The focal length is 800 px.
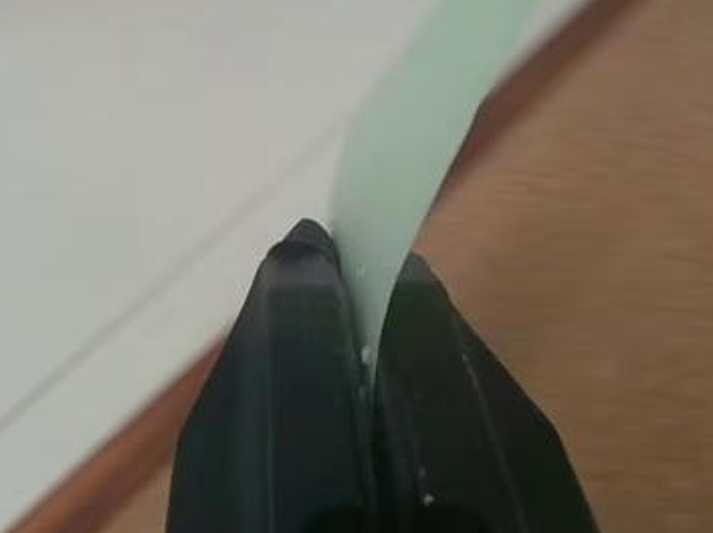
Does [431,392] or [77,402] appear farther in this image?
[77,402]

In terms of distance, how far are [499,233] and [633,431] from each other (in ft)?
0.233

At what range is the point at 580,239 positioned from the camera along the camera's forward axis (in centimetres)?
23.2

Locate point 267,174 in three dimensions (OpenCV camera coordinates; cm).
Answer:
(-3.4, -3.5, 29.9)

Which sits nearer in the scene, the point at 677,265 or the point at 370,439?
the point at 370,439

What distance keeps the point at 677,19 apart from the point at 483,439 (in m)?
0.278

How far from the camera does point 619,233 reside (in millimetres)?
232

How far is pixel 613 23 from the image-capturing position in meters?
0.305

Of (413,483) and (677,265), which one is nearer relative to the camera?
(413,483)

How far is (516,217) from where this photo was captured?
0.798ft

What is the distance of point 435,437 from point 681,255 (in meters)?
0.177

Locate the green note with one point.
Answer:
[453, 95]

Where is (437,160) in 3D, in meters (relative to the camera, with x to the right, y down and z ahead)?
(0.008, -0.011, 0.082)

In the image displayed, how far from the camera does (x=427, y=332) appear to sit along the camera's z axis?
0.245 feet

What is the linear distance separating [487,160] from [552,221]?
0.115 feet

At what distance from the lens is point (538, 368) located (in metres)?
0.206

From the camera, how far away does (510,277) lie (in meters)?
0.227

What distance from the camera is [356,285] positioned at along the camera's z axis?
0.265 feet
